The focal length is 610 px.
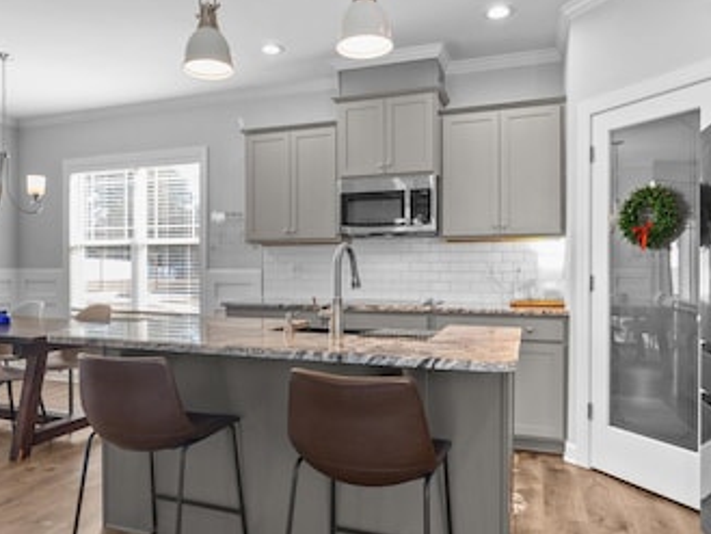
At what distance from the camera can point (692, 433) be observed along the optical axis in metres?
3.08

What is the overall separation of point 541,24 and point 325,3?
4.79 ft

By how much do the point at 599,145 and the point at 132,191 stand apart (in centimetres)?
427

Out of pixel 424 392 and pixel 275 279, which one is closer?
pixel 424 392

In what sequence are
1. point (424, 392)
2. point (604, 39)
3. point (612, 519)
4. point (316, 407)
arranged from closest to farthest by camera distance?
point (316, 407)
point (424, 392)
point (612, 519)
point (604, 39)

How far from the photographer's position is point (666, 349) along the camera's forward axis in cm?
328

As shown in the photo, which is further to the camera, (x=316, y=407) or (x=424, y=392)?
(x=424, y=392)

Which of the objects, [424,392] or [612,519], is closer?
[424,392]

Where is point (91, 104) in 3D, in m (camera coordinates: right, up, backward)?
(-2.58, 1.58, -5.88)

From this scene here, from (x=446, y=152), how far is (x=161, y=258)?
295cm

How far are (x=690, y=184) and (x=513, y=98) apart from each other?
1.79 m

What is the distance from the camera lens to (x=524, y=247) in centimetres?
461

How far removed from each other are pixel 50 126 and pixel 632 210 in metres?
5.64

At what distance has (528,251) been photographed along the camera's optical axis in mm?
4599

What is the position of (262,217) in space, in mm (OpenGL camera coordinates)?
(-781, 410, -5054)

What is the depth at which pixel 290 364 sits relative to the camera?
234 centimetres

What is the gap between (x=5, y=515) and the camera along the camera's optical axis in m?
2.83

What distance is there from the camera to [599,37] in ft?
12.1

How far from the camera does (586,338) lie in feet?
12.2

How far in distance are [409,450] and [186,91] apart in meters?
4.68

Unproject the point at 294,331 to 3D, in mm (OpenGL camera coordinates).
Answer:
(-264, -279, -2609)

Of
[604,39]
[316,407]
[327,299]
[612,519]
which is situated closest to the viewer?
[316,407]

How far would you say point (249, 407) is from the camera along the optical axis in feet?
7.95
